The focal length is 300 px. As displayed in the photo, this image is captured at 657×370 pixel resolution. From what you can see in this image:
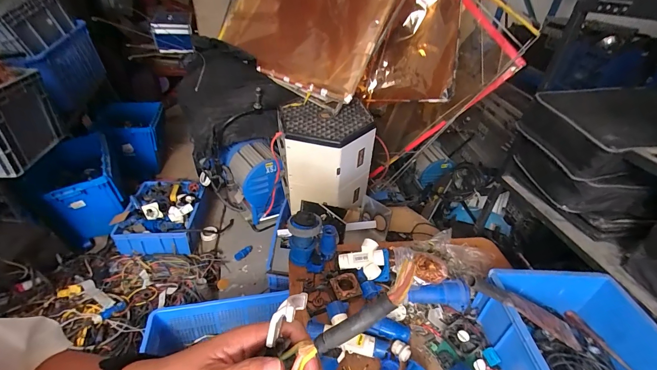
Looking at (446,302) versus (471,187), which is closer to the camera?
(446,302)

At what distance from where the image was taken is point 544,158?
1.076 metres

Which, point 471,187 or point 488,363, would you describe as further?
point 471,187

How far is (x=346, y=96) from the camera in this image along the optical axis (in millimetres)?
1460

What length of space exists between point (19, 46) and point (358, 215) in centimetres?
195.6

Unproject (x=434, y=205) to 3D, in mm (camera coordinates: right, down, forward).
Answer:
(670, 126, 1895)

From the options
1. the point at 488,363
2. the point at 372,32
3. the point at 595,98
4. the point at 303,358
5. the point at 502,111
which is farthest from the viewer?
the point at 502,111

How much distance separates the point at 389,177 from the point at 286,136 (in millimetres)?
917

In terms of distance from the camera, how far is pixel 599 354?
79.1cm

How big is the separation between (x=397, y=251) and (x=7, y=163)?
1508mm

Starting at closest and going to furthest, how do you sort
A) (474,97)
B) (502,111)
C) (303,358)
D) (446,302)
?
(303,358)
(446,302)
(474,97)
(502,111)

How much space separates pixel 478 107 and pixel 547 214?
137.4 cm

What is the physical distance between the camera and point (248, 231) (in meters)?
2.118

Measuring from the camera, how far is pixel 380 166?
2.022 m

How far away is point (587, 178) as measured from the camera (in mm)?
881

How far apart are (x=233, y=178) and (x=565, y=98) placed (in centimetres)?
175.6

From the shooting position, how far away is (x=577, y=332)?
2.925ft

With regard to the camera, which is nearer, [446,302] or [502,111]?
[446,302]

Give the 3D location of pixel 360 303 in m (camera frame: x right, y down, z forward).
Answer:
(0.098, 0.364, 0.919)

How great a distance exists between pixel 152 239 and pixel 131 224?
17.1 centimetres

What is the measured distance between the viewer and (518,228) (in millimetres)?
1858

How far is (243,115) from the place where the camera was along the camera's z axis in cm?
171.2

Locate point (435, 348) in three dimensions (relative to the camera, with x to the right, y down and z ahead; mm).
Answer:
(295, 454, 832)
